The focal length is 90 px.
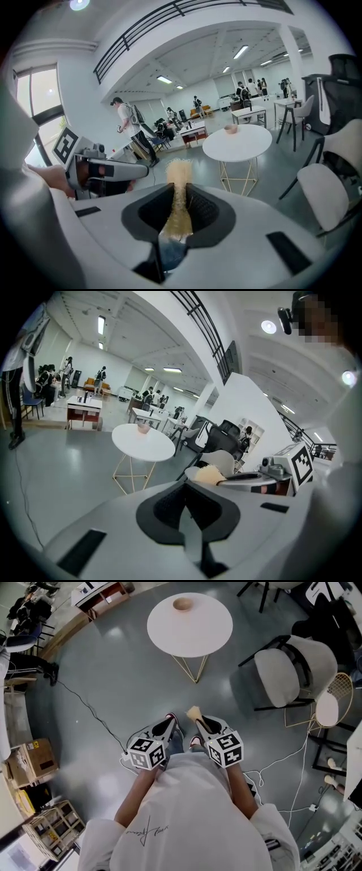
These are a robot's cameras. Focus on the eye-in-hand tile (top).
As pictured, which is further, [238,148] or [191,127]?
[191,127]

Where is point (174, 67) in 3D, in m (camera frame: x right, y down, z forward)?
(-0.319, -3.001, 2.741)

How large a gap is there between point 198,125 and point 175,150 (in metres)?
1.065

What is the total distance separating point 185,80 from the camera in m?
4.935

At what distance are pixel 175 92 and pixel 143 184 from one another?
6.345 metres

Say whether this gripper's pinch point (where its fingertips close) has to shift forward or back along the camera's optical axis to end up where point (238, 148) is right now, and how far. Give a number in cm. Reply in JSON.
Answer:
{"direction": "forward", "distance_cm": 35.0}

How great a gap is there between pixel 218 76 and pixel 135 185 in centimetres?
750.4

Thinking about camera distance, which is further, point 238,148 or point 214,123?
point 214,123

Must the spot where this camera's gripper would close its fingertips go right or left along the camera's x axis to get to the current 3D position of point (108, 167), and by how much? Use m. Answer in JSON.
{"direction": "left", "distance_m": 0.114}

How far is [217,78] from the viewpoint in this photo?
5007 mm

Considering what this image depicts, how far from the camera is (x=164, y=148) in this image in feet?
11.716

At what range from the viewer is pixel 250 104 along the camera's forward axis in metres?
1.378

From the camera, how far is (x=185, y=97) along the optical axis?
5.933m

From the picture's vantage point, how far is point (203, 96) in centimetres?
568.9

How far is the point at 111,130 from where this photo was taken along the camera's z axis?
2387mm

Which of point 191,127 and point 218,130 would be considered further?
point 191,127

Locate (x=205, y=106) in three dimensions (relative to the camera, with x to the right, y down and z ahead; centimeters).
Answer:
(176.4, -270.9, 596.7)

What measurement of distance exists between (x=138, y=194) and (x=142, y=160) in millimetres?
3078

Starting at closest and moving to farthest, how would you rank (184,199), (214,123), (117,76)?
(184,199) < (117,76) < (214,123)

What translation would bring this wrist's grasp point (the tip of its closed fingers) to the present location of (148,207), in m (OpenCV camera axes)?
(-0.023, 0.006, -0.043)

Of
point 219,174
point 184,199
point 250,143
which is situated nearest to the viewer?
point 184,199

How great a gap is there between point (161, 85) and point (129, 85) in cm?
218.1

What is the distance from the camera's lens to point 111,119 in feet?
7.841

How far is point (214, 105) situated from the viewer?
230.83 inches

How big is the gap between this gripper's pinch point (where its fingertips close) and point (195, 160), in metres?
1.558

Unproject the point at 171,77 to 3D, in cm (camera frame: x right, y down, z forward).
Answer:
(-51.5, -327.2, 366.3)

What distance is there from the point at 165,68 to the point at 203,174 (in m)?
3.347
